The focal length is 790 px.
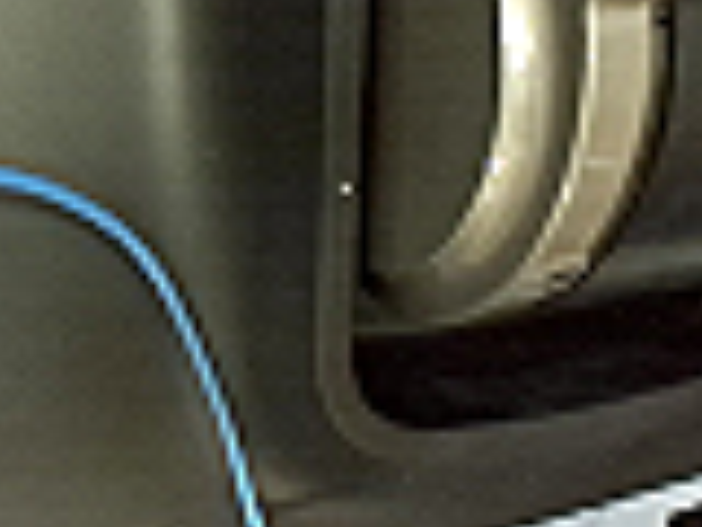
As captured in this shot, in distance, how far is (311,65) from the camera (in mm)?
194

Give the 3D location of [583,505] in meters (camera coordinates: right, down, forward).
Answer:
(0.087, 0.091, 0.309)

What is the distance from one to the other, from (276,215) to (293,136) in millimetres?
22

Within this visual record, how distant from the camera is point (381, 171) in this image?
0.200 metres

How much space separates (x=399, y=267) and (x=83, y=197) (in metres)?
0.083

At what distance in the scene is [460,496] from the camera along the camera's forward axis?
0.904 feet

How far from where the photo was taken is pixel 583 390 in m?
0.280

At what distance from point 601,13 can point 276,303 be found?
4.24 inches

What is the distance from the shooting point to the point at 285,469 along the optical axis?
237mm

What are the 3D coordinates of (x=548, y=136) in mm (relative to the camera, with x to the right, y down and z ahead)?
(39, -25, 162)

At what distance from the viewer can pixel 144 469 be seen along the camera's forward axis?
0.716ft

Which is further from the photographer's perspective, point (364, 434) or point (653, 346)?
point (653, 346)

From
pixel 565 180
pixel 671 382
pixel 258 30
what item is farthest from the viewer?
pixel 671 382

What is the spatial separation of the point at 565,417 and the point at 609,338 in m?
0.070

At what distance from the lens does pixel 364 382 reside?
25.5 centimetres

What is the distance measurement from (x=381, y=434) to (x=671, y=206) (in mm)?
98

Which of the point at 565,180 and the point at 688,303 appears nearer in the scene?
the point at 565,180

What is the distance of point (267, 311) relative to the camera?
0.217 meters

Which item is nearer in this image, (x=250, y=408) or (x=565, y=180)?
(x=565, y=180)

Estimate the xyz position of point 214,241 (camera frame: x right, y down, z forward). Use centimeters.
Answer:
(-3.8, -0.6, 21.6)

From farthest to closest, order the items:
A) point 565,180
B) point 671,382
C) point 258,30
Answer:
1. point 671,382
2. point 258,30
3. point 565,180

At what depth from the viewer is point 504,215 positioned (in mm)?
172

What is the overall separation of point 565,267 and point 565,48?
0.049m
